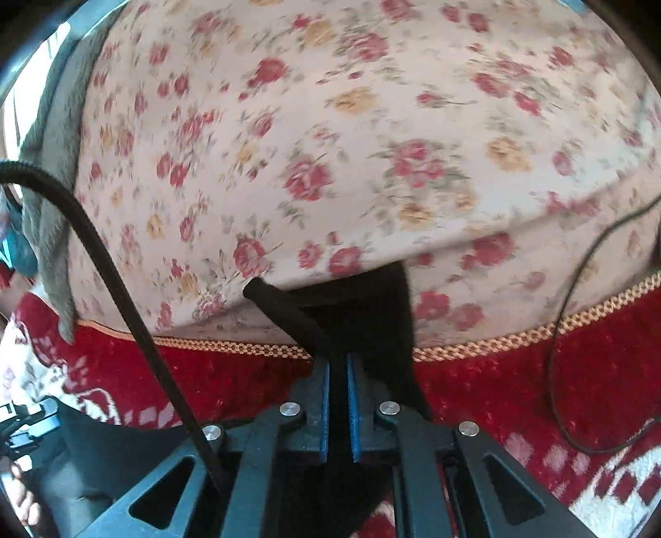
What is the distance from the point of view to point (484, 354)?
5.57 inches

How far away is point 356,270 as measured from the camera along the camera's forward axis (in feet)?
0.46

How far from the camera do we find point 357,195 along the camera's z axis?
0.14 m

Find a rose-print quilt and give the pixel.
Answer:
[330,144]

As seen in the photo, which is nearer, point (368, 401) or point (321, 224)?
point (368, 401)

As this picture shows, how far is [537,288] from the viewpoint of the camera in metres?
0.12

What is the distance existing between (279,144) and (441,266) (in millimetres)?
121

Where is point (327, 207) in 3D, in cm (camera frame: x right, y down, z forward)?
(-0.2, -3.4, 14.0)

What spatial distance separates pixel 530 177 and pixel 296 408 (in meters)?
0.16

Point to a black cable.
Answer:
(115, 289)

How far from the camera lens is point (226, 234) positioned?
6.32 inches

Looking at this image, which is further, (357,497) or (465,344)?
(465,344)

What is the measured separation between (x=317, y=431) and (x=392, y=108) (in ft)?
0.53

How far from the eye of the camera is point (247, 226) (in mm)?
155

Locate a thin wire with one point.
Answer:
(557, 325)

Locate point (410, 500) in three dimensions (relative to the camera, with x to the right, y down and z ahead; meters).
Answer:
(0.017, 0.049, 0.036)

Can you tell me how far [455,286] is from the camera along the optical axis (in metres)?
0.13

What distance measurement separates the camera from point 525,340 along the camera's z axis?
130mm

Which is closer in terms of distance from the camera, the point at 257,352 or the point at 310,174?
the point at 310,174

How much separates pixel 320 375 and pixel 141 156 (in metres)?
0.25
